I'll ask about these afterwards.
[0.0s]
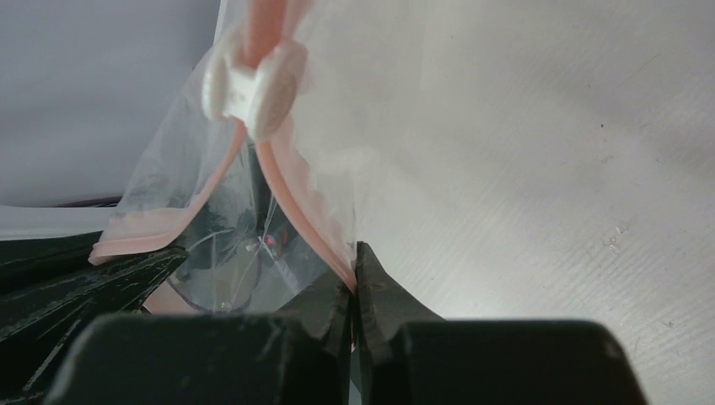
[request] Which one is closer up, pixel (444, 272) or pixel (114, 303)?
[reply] pixel (114, 303)
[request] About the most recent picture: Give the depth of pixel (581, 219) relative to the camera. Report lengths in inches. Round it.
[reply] 9
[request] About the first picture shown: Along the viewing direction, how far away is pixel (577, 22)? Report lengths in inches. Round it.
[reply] 8
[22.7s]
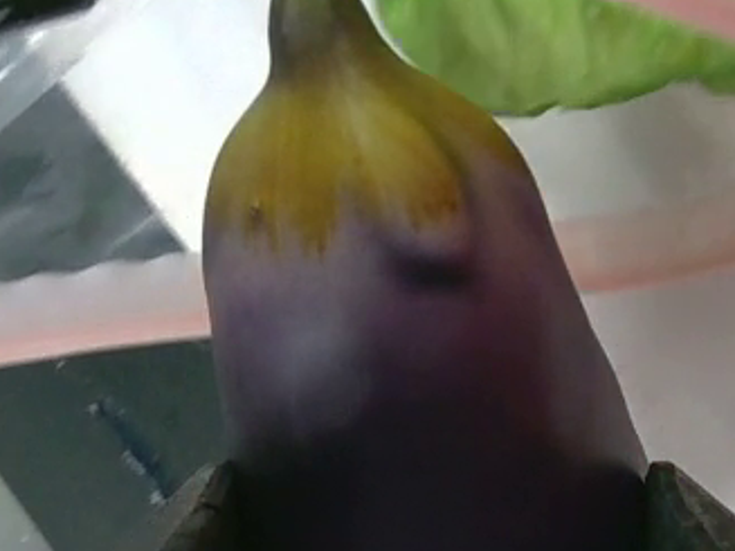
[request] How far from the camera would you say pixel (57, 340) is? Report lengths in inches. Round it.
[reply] 13
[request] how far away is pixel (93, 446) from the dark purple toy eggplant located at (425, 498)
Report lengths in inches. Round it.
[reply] 10
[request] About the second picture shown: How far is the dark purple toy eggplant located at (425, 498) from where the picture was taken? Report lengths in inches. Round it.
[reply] 4
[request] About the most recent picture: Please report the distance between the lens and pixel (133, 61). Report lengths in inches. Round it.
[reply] 11
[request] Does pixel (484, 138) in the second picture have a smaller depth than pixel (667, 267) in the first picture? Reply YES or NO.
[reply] YES
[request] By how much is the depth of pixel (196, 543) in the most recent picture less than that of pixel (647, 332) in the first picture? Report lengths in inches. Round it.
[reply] 4
